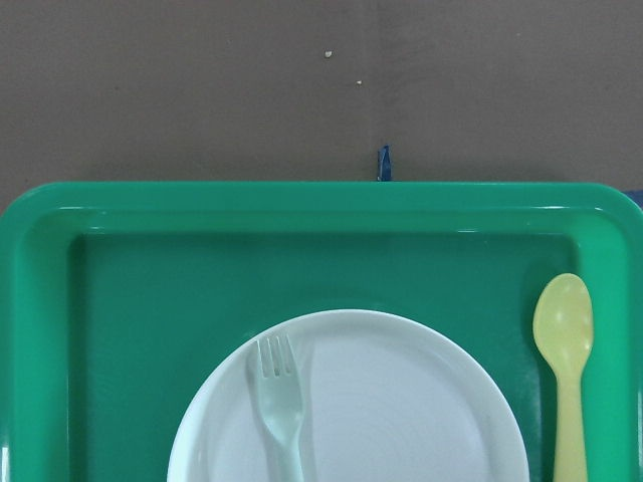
What's the camera depth reading for pixel column 258, row 155, in mm?
259 mm.
Is it more than 100 mm from the camera to pixel column 616, row 209? Reply YES or NO.
YES.
I'm wondering how far pixel column 612, row 444 is from pixel column 309, row 387. Report lengths in mm.
159 mm.
Report the depth value at pixel column 612, row 444. Report lengths in mm.
239 mm.
